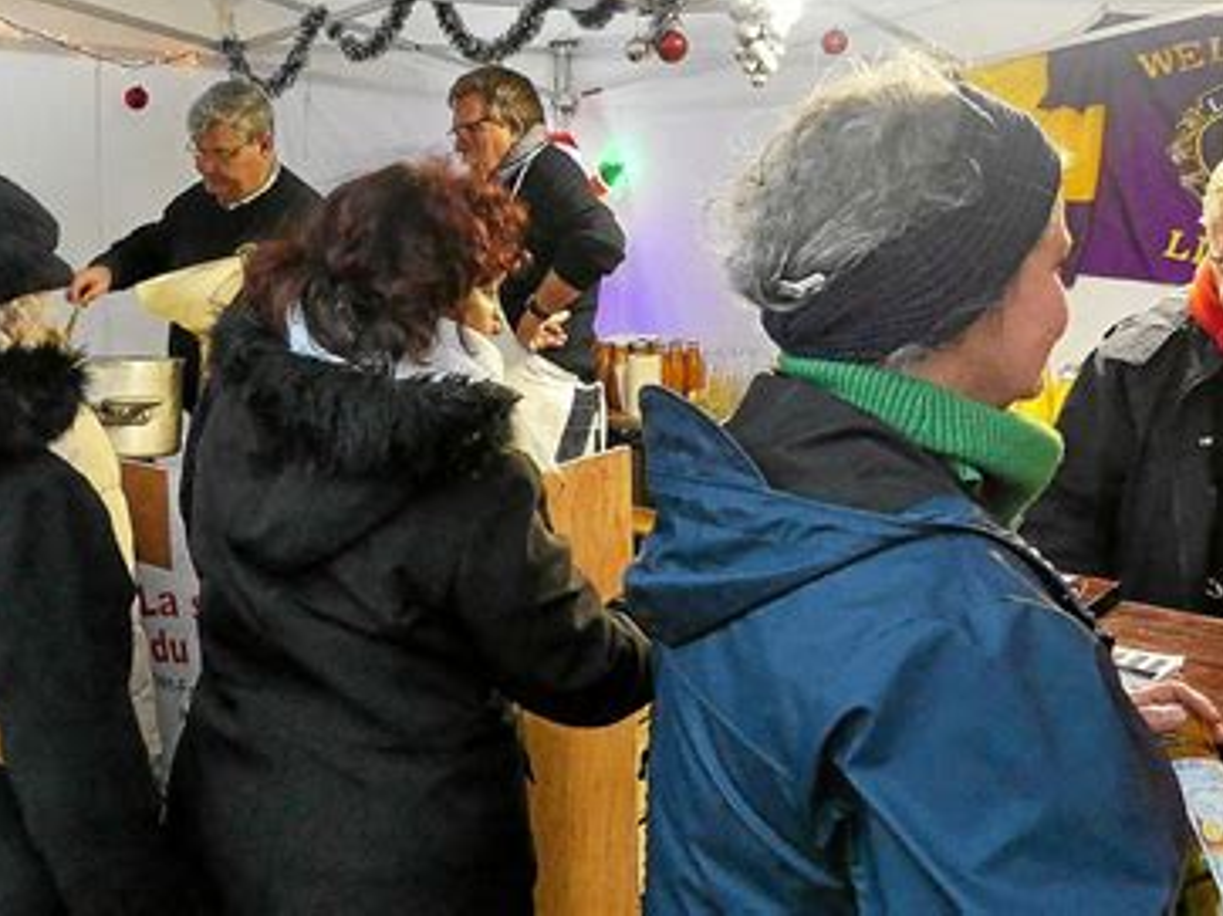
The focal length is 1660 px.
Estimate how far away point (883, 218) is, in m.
1.412
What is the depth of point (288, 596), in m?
1.863
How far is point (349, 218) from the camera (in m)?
1.882
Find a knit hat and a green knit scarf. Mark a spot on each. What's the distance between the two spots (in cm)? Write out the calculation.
Knit hat: pixel (937, 251), depth ≈ 140.6 cm
Green knit scarf: pixel (947, 430), depth ≈ 141.3 cm
Offset across the image ≈ 15.2 cm
Depth offset = 141.3 - 140.6 = 0.7 cm
Total distance = sqrt(offset across the image^2 + depth offset^2) = sqrt(15.2^2 + 0.7^2) = 15.2 cm
